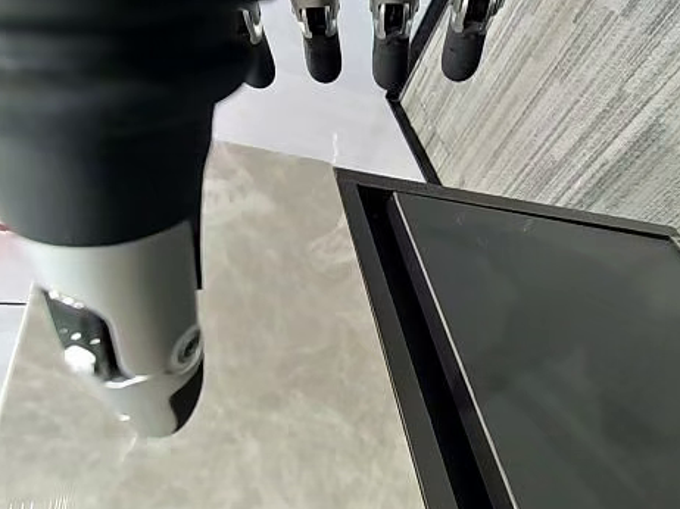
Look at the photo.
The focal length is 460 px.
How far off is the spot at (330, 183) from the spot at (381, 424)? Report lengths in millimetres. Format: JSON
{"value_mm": 156}
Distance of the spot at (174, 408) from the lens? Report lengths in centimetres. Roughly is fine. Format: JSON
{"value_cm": 10}
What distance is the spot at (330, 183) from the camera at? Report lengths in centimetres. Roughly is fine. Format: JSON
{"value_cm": 30}
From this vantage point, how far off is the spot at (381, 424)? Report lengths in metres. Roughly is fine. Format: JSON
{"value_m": 0.20}
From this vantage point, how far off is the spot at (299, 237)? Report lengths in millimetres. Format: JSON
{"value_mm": 256}
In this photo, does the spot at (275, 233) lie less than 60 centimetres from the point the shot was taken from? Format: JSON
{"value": true}
